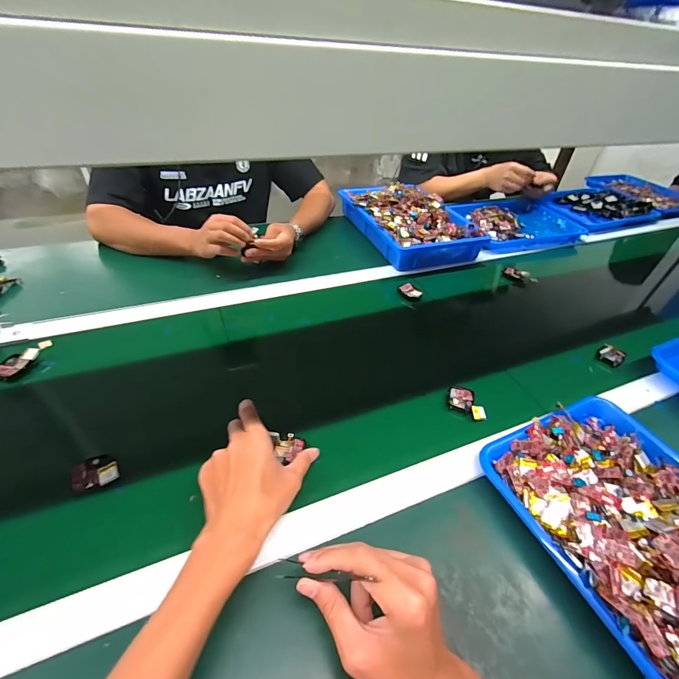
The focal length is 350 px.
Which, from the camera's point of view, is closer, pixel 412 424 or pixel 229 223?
pixel 412 424

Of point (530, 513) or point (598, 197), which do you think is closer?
point (530, 513)

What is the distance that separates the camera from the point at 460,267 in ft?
2.768

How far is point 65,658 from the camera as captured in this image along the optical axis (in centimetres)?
29.1

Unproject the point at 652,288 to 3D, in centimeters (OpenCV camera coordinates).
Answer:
(118.9, -19.2, 134.2)

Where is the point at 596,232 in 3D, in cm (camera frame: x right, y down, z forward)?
(73.2, -30.6, 100.7)

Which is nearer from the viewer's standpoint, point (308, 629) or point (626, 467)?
point (308, 629)

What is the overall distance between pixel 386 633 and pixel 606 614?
0.220m

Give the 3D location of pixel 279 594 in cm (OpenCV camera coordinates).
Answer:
(-5.6, 23.8, 33.1)

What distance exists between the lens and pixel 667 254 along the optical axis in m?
1.260

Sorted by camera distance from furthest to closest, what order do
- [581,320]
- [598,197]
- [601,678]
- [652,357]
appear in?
[581,320]
[598,197]
[652,357]
[601,678]

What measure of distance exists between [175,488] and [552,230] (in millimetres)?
1101

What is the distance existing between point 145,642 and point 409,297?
2.027 ft

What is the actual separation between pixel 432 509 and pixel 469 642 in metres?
0.115

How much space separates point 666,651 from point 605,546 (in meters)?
0.077

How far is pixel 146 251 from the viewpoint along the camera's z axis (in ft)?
2.431

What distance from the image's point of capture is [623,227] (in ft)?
3.522

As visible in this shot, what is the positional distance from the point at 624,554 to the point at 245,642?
35.7 cm

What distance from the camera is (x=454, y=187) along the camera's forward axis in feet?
3.646

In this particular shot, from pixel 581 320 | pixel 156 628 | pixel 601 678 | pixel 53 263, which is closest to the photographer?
pixel 156 628

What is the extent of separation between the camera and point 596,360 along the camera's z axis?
62.7 cm

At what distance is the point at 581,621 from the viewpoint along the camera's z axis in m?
0.326

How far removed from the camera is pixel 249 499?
332 mm
